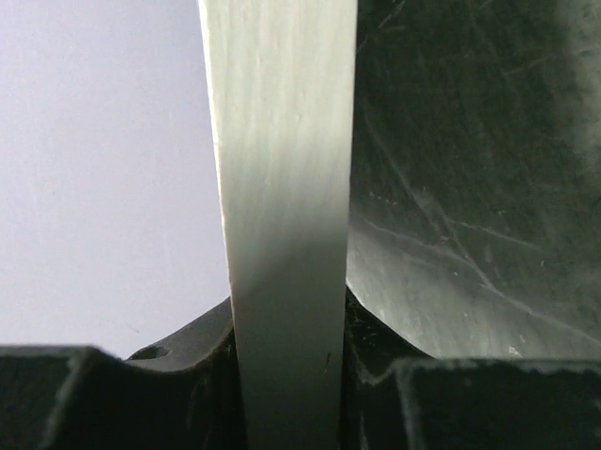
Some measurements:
<question>Okay, pixel (471,294) versus pixel (392,112): which one's closer to the camera?
A: pixel (471,294)
B: pixel (392,112)</question>
<answer>A: pixel (471,294)</answer>
<question>I need the actual distance from pixel (254,82) to pixel (471,294), not the on-screen one.
A: 10 centimetres
B: 63 centimetres
C: 19 centimetres
D: 35 centimetres</question>
<answer>C: 19 centimetres</answer>
<question>What distance is pixel (192,205) from the camera at?
A: 63 centimetres
B: 36 centimetres</question>
<answer>A: 63 centimetres</answer>
